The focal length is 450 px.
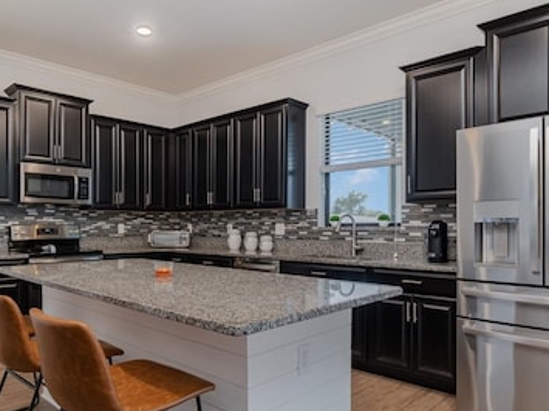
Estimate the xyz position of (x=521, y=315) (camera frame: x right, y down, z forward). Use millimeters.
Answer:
(1405, 638, 2619)

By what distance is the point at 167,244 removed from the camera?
18.8 feet

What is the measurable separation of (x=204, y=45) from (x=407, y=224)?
2.66 metres

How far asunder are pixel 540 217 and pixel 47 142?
4.40m

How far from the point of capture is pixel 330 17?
404 cm

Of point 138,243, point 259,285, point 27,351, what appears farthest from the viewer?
point 138,243

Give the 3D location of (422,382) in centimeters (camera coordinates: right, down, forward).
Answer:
(108, 130, 328)

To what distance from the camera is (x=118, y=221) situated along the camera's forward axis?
5.70m

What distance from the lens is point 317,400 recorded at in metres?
1.99

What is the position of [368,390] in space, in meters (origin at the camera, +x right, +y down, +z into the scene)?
(0.68, 1.35, 3.25)

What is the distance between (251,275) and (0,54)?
13.1 ft

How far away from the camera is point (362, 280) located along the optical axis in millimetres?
3582

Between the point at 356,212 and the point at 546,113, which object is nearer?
the point at 546,113

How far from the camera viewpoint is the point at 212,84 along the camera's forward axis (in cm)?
583

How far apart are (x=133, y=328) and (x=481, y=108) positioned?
9.23ft

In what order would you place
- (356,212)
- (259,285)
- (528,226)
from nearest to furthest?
(259,285), (528,226), (356,212)

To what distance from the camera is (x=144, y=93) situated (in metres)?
6.04

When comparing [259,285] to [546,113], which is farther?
[546,113]

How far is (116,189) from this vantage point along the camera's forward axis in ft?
17.3

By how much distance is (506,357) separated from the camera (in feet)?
8.76

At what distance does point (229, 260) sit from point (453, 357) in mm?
2375

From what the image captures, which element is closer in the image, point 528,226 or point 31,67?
point 528,226

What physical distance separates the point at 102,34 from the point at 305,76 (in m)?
2.07
